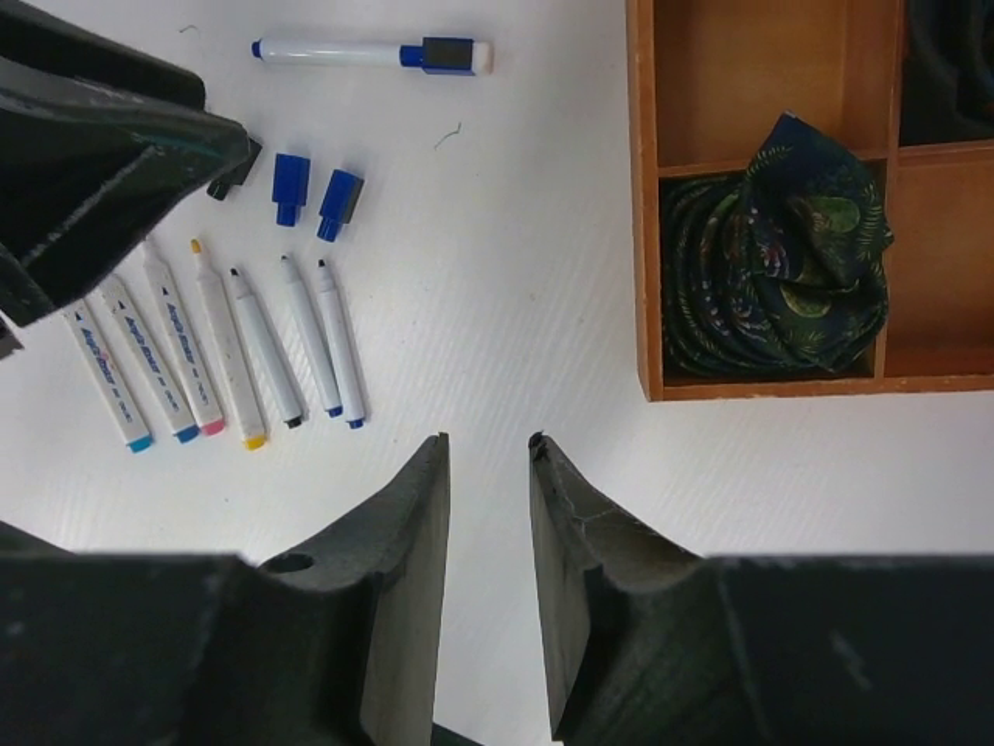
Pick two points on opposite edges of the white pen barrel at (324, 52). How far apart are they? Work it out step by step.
Real size ≈ 6.9 cm
Edges: (253, 49), (398, 57)
Size in the image = √((398 - 253)² + (57 - 49)²) = 145 px
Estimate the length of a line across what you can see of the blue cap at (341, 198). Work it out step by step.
Real size ≈ 3.4 cm
Edges: (327, 240), (350, 172)
Size in the image = √((350 - 327)² + (240 - 172)²) = 72 px
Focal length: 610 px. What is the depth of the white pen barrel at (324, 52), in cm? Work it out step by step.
Distance from the camera = focal length × real size / size in the image = 610 × 6.9 / 145 = 29.0 cm
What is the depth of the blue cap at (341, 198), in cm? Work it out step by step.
Distance from the camera = focal length × real size / size in the image = 610 × 3.4 / 72 = 28.8 cm
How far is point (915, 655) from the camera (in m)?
0.03
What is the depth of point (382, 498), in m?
0.10
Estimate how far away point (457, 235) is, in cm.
29.0
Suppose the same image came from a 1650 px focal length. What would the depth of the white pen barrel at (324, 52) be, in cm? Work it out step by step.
Distance from the camera = focal length × real size / size in the image = 1650 × 6.9 / 145 = 78.5 cm
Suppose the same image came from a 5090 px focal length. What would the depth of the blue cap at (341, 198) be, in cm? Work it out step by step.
Distance from the camera = focal length × real size / size in the image = 5090 × 3.4 / 72 = 240.4 cm
